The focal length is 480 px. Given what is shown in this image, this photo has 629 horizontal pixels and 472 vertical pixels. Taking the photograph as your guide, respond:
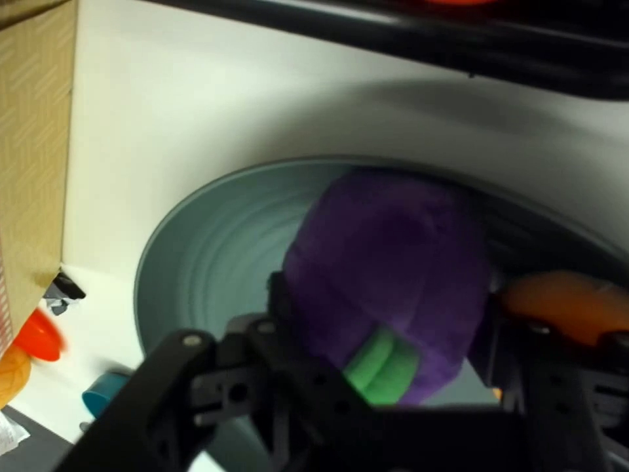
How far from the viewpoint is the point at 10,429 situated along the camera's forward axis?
488 mm

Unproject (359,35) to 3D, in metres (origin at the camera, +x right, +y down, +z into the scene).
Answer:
(0.011, -0.052, 0.125)

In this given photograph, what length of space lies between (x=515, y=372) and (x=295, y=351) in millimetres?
51

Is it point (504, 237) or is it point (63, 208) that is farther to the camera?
point (63, 208)

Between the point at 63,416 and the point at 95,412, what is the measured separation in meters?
0.216

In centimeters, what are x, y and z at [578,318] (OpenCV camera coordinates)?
(6.9, 2.2, 13.2)

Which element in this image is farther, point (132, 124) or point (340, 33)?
point (132, 124)

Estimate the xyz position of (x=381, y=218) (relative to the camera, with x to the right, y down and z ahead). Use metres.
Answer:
(0.019, -0.005, 0.138)

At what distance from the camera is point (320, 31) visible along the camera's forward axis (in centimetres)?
12.9

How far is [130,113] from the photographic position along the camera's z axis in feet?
0.703

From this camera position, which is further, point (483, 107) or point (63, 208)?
point (63, 208)

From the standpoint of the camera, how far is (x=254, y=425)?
0.122m

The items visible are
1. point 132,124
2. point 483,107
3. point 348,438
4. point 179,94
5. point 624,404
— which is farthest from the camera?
point 132,124

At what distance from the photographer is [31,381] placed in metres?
0.571

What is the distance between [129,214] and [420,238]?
0.187 meters

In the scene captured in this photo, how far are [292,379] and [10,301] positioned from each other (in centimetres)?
24.1

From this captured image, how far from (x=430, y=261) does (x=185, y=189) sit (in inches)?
5.53

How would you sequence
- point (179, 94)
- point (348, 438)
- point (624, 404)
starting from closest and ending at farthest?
point (348, 438) < point (624, 404) < point (179, 94)

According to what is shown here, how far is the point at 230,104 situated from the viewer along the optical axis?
189 millimetres

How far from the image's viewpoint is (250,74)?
177 mm

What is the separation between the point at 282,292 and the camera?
0.146 m

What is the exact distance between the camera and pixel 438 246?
136 mm

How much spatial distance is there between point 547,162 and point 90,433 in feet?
0.478
